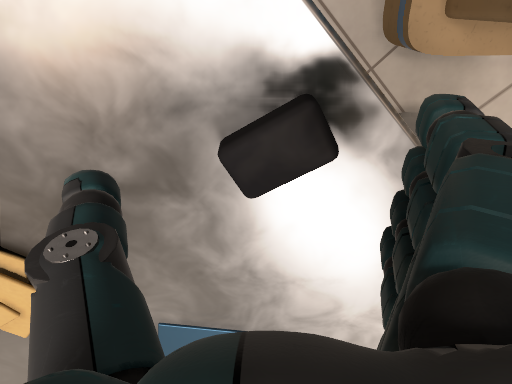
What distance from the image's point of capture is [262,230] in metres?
0.28

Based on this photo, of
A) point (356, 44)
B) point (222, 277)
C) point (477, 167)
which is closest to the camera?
point (477, 167)

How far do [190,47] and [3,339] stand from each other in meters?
0.44

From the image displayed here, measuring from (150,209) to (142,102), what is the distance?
0.10 m

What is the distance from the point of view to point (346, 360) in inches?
1.30

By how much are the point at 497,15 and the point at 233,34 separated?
2.232 ft

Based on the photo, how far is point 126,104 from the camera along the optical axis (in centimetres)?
21.6

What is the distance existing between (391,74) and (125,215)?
1.04m

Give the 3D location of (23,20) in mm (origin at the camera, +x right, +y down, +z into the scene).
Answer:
(-148, -109, 187)

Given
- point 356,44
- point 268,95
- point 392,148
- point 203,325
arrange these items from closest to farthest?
point 268,95 < point 392,148 < point 203,325 < point 356,44

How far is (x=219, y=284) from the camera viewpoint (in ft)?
1.05

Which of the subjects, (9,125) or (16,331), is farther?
(16,331)

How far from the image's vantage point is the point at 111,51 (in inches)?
7.75

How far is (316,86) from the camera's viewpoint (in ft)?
0.69

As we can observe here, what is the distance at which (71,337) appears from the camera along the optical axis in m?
0.08

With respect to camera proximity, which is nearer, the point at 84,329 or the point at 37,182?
the point at 84,329

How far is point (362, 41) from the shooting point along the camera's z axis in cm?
95.5

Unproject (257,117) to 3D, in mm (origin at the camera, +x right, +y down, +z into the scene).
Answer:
(1, -56, 222)

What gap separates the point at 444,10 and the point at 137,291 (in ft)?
3.15

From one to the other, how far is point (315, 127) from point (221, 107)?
0.07m

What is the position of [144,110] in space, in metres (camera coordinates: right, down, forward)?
(-0.083, -0.061, 0.218)

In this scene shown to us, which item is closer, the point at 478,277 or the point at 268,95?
the point at 478,277

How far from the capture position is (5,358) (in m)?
0.40
